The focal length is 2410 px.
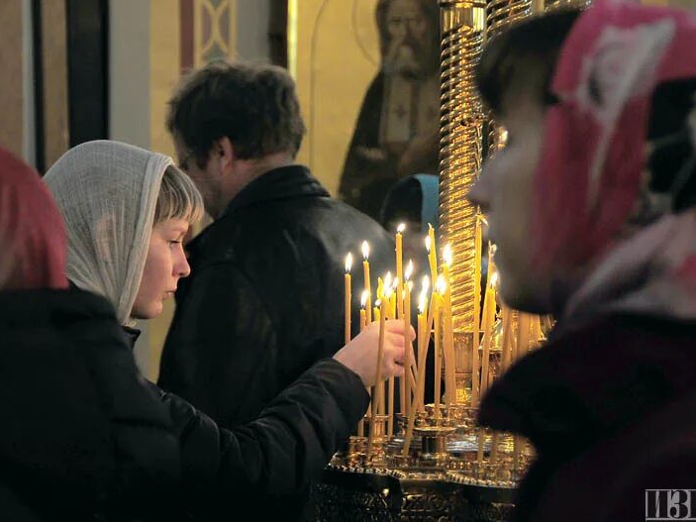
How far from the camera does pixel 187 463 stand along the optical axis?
314cm

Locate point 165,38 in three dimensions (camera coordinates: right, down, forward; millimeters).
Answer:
(-675, -825, 8953)

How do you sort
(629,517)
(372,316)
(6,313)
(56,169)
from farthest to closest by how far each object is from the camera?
(372,316)
(56,169)
(6,313)
(629,517)

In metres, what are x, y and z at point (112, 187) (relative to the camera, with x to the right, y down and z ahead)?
(-0.32, -0.10, 3.33)

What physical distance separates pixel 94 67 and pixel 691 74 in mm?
7456

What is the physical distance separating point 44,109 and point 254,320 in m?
5.31

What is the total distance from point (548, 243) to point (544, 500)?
0.59 feet

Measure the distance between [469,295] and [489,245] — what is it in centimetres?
24

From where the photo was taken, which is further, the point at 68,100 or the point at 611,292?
the point at 68,100

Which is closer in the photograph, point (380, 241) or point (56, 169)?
point (56, 169)

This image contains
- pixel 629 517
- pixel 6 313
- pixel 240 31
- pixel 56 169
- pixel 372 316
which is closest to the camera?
pixel 629 517

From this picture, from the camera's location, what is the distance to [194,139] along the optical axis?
4.40 m

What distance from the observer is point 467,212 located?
13.0 ft

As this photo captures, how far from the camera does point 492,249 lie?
3.90 meters

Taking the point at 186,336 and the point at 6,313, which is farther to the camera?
the point at 186,336

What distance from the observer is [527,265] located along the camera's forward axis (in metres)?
1.70

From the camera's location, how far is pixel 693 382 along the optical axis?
5.20 ft

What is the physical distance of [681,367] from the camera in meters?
1.58

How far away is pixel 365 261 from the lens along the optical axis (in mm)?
3513

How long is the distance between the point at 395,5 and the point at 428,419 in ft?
17.6

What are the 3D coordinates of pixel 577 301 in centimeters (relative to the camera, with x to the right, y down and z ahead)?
(16, 3, 165)

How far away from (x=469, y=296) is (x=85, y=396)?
1.47 metres

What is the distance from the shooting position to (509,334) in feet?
11.5
